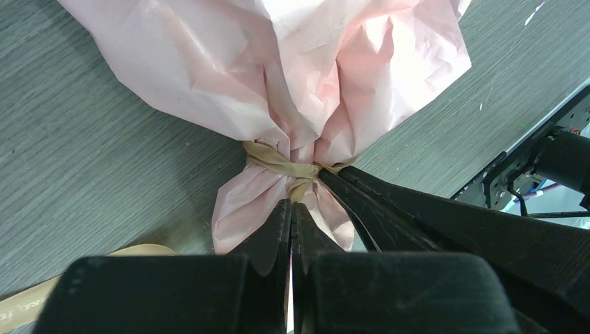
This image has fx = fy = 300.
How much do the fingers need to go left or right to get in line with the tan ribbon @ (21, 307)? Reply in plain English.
Roughly 15.5 cm to the left.
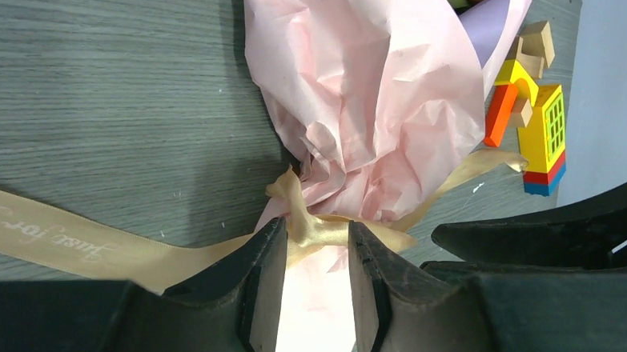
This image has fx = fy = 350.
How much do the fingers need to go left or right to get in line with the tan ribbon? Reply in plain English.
Roughly 12.4 cm to the left.
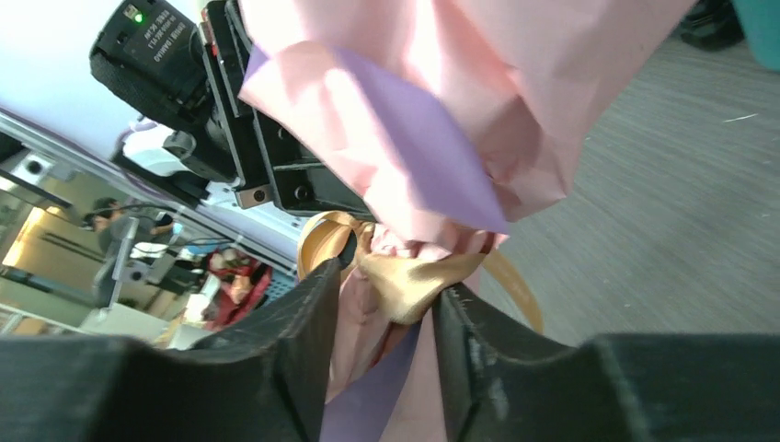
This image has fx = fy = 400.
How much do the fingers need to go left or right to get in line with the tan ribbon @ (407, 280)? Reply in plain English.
Roughly 0.8 cm to the right.
